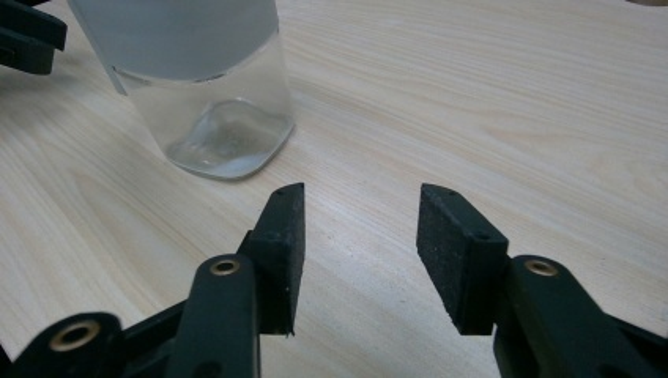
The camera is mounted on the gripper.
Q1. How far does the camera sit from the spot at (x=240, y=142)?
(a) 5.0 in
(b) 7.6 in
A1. (b) 7.6 in

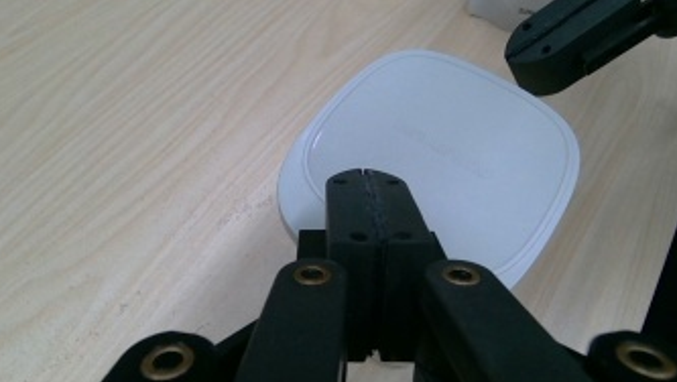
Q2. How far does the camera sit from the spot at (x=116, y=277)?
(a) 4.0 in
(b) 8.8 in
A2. (b) 8.8 in

